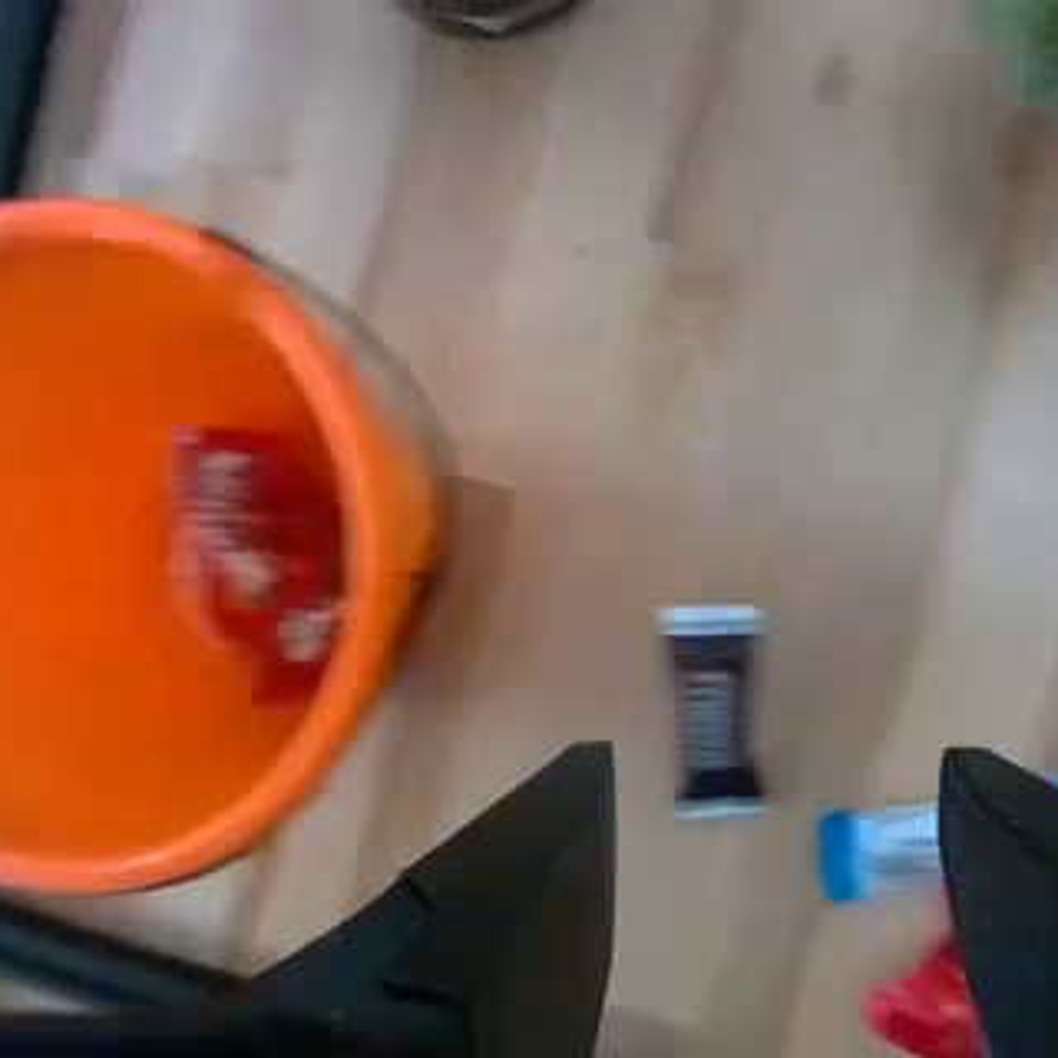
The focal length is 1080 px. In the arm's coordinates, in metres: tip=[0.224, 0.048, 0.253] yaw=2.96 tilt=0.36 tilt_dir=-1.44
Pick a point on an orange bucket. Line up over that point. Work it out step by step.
Orange bucket: pixel (54, 755)
Where the gripper would land: (806, 657)
Error right in the image ≈ -0.210 m
Error up in the image ≈ -0.023 m
Image right, in the arm's axes = (cos(yaw), sin(yaw)) = (cos(2.96), sin(2.96)) = (-0.984, 0.181)
Image up, in the arm's axes = (-sin(yaw), cos(yaw)) = (-0.181, -0.984)
Move = error right × image right + error up × image up = -0.210 × (-0.984, 0.181) + (-0.023) × (-0.181, -0.984) = (0.211, -0.015) m
Goal = tip + move = (0.224, 0.048) + (0.211, -0.015) = (0.435, 0.033) m
Length of the move = √(0.211² + (-0.015)²) = 0.212 m
Lined up already (within 0.02 m)? 0.212 ≥ 0.02, so no
